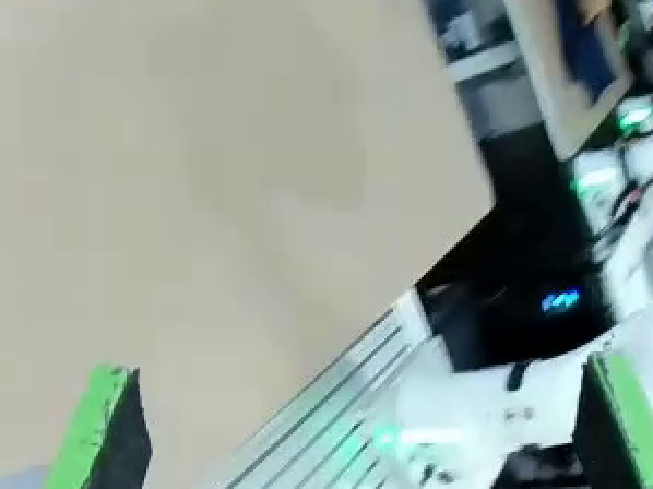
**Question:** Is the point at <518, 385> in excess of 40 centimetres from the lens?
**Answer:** yes

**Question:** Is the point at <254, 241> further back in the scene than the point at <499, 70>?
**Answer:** no

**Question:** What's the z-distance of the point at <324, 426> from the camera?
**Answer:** approximately 94.3 centimetres

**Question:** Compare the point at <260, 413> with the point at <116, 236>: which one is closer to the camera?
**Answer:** the point at <116, 236>

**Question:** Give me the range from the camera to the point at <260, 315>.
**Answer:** approximately 66.3 centimetres

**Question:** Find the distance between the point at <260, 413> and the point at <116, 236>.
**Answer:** approximately 19.3 centimetres

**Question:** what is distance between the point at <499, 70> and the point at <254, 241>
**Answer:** approximately 153.7 centimetres

